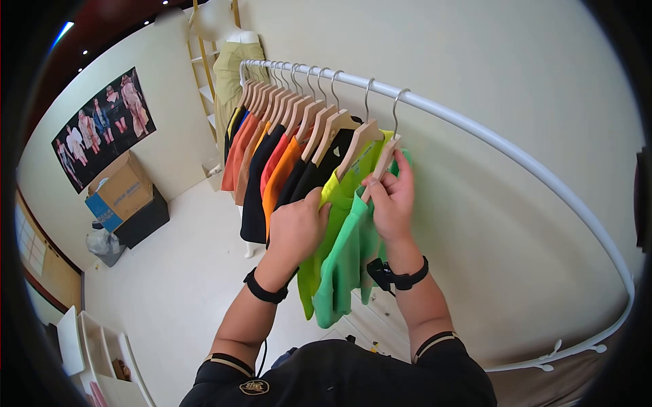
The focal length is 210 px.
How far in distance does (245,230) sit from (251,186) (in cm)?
16.4

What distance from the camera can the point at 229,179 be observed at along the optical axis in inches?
23.63

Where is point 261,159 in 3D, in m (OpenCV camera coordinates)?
(-0.158, -0.088, 0.433)

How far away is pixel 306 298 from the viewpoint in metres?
0.425

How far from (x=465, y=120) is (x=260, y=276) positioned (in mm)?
354

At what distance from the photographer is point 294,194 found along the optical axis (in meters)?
0.377

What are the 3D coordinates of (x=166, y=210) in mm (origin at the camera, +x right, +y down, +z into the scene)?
(-1940, 122, 1852)

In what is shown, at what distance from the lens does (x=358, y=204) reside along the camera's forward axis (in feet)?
0.978

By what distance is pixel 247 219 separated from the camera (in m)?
0.517

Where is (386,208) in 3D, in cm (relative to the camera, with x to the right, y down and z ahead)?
(7.3, 1.1, 28.5)

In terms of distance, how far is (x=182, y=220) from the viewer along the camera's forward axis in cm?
177.7

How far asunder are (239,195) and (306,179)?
0.283 meters

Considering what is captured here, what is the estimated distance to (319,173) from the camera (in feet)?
1.324

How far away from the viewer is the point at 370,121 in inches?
13.74

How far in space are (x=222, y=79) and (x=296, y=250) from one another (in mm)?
1137

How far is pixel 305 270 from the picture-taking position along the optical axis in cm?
39.0

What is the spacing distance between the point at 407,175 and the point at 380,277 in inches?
7.61
